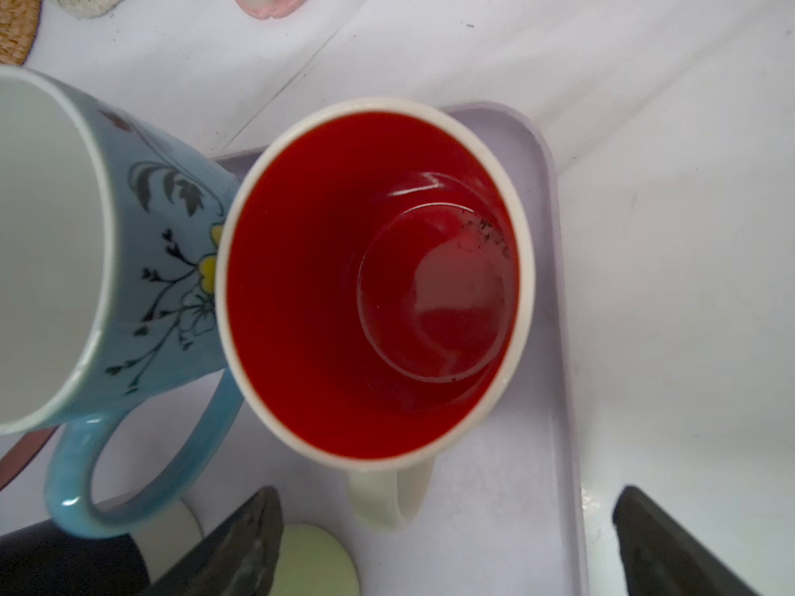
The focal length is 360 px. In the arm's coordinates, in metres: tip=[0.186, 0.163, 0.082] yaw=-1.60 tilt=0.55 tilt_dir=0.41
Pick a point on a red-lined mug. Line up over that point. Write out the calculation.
Red-lined mug: at (377, 274)
Spot straight below the gripper: (479, 427)
Offset right in the image ≈ -0.044 m
Offset up in the image ≈ 0.064 m
Image right, in the arm's axes = (cos(yaw), sin(yaw)) = (cos(-1.60), sin(-1.60)) = (-0.029, -1.000)
Image up, in the arm's axes = (-sin(yaw), cos(yaw)) = (1.000, -0.029)
Move = offset right · image right + offset up · image up = -0.044 · (-0.029, -1.000) + 0.064 · (1.000, -0.029) = (0.065, 0.042) m
Target = tip + move = (0.186, 0.163) + (0.065, 0.042) = (0.251, 0.205) m
Distance to move = √(0.065² + 0.042²) = 0.077 m
Lined up before moving (within 0.02 m)? 0.077 ≥ 0.02, so no
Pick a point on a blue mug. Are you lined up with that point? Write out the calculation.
Blue mug: at (142, 201)
Spot straight below the gripper: (479, 427)
Offset right in the image ≈ -0.060 m
Offset up in the image ≈ 0.071 m
Image right, in the arm's axes = (cos(yaw), sin(yaw)) = (cos(-1.60), sin(-1.60)) = (-0.029, -1.000)
Image up, in the arm's axes = (-sin(yaw), cos(yaw)) = (1.000, -0.029)
Move = offset right · image right + offset up · image up = -0.060 · (-0.029, -1.000) + 0.071 · (1.000, -0.029) = (0.073, 0.058) m
Target = tip + move = (0.186, 0.163) + (0.073, 0.058) = (0.259, 0.221) m
Distance to move = √(0.073² + 0.058²) = 0.093 m
Lined up (within 0.02 m)? 0.093 ≥ 0.02, so no
